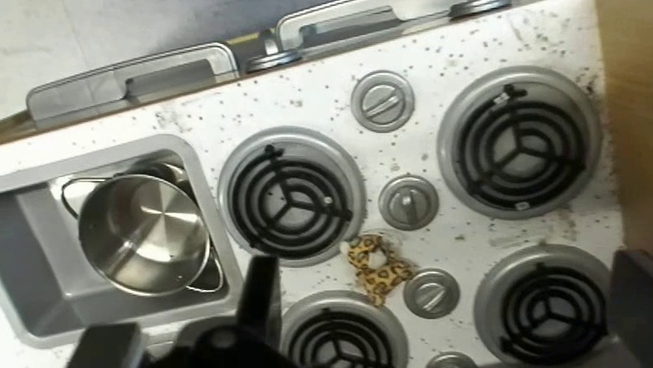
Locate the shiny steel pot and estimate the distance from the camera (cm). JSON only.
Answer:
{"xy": [148, 234], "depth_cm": 61.1}

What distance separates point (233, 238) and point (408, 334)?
0.20m

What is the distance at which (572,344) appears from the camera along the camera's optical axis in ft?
1.84

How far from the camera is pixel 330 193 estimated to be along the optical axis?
1.787ft

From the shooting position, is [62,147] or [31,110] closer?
[62,147]

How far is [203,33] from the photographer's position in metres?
0.99

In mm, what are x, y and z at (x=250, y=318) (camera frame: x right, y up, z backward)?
(-16, -28, -125)

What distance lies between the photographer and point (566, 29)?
46.1 cm

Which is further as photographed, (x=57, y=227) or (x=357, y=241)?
(x=57, y=227)

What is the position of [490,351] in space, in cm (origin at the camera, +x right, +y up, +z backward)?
(16.0, -16.3, -58.2)

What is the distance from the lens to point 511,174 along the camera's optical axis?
51.0 cm

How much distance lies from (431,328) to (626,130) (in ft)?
0.86

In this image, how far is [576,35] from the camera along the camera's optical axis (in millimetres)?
462

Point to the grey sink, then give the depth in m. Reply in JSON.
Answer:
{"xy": [16, 237], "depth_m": 0.634}

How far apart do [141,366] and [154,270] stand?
53.4 centimetres

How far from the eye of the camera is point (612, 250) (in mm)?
532

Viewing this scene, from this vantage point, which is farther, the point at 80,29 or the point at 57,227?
the point at 80,29

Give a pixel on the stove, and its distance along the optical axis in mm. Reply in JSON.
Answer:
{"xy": [485, 235], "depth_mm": 551}

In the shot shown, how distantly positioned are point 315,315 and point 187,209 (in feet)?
0.53

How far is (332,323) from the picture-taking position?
0.59 m
